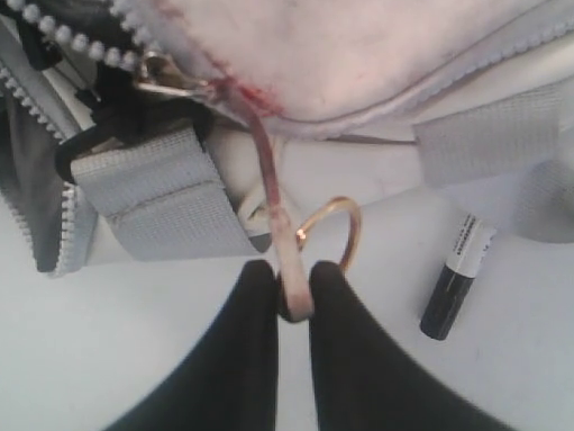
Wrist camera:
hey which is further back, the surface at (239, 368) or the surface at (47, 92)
The surface at (47, 92).
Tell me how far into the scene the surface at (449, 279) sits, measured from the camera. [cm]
Approx. 25.9 cm.
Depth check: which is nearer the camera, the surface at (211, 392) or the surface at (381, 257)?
The surface at (211, 392).
